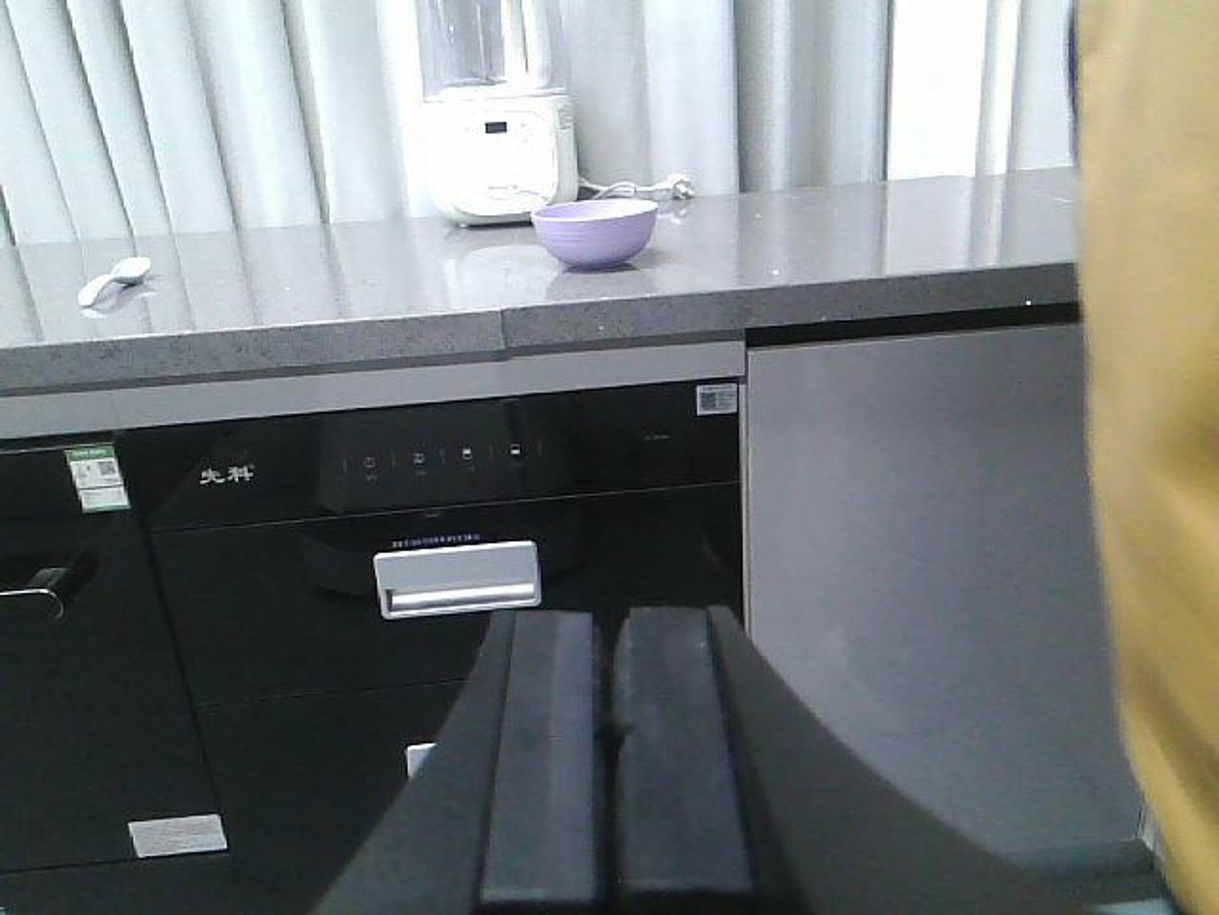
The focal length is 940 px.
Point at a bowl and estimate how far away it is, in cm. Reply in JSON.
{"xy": [585, 233], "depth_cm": 94.2}
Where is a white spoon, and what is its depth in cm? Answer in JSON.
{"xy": [128, 271], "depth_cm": 106.9}
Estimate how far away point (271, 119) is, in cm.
139.0
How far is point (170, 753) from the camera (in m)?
1.016
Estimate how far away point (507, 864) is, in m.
0.070
